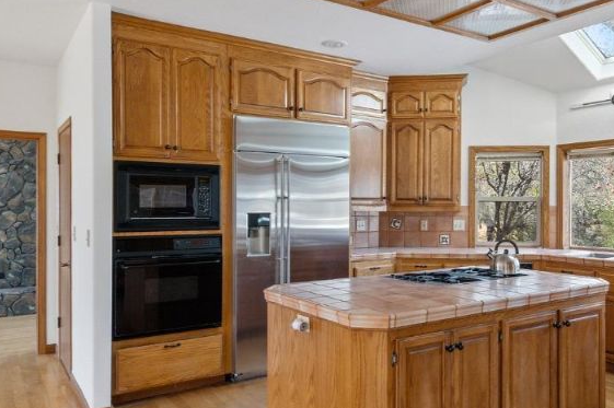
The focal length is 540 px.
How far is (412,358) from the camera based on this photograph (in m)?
2.06

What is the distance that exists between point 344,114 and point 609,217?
2574mm

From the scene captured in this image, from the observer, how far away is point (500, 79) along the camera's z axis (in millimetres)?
5038

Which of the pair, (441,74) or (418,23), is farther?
(441,74)

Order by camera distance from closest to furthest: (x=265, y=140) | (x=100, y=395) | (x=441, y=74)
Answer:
(x=100, y=395), (x=265, y=140), (x=441, y=74)

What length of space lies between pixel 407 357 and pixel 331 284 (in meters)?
0.78

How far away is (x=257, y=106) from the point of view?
412cm

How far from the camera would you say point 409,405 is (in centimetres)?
206

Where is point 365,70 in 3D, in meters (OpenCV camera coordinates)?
(0.57, -1.23, 4.94)

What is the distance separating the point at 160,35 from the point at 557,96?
11.8ft

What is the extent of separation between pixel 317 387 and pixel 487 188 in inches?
137

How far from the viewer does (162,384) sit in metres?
3.73

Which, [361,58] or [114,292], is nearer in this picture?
[114,292]

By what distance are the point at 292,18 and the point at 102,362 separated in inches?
97.5

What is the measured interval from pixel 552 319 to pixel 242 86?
270cm

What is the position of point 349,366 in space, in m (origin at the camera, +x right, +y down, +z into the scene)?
(0.18, 0.64, 2.09)

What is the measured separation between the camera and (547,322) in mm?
2463

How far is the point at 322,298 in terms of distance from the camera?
2.35m

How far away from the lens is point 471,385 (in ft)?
7.28

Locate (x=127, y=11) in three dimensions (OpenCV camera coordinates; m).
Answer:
(-1.10, -1.22, 3.57)

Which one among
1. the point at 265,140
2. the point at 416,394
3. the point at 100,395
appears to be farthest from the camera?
the point at 265,140

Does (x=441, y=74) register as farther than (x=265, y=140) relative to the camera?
Yes

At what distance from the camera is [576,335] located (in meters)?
2.59
